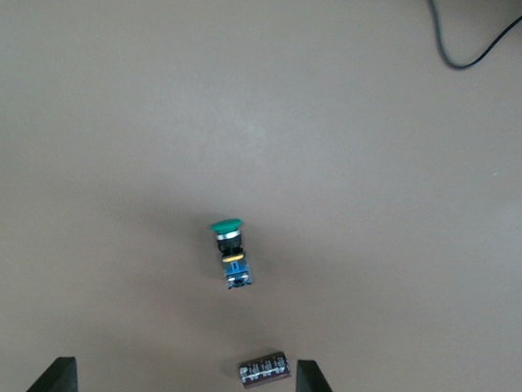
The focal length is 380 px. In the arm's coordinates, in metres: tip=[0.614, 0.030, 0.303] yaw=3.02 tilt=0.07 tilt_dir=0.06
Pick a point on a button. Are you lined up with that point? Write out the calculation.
Button: pixel (232, 253)
Going straight down, the gripper lands at: (220, 252)
Error right in the image ≈ 0.014 m
Error up in the image ≈ -0.001 m
Image right, in the arm's axes = (cos(yaw), sin(yaw)) = (cos(3.02), sin(3.02)) = (-0.993, 0.121)
Image up, in the arm's axes = (-sin(yaw), cos(yaw)) = (-0.121, -0.993)
Move = error right × image right + error up × image up = 0.014 × (-0.993, 0.121) + (-0.001) × (-0.121, -0.993) = (-0.014, 0.003) m
New position = tip + move = (0.614, 0.030) + (-0.014, 0.003) = (0.600, 0.033) m
Distance to move = √((-0.014)² + 0.003²) = 0.014 m
Lined up (within 0.02 m)? 0.014 < 0.02, so yes
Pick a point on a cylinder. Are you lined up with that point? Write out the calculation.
Cylinder: pixel (264, 371)
Going straight down, the gripper lands at: (220, 252)
Error right in the image ≈ 0.054 m
Error up in the image ≈ -0.154 m
Image right, in the arm's axes = (cos(yaw), sin(yaw)) = (cos(3.02), sin(3.02)) = (-0.993, 0.121)
Image up, in the arm's axes = (-sin(yaw), cos(yaw)) = (-0.121, -0.993)
Move = error right × image right + error up × image up = 0.054 × (-0.993, 0.121) + (-0.154) × (-0.121, -0.993) = (-0.035, 0.159) m
New position = tip + move = (0.614, 0.030) + (-0.035, 0.159) = (0.579, 0.189) m
Distance to move = √((-0.035)² + 0.159²) = 0.163 m
Lined up (within 0.02 m)? 0.163 ≥ 0.02, so no
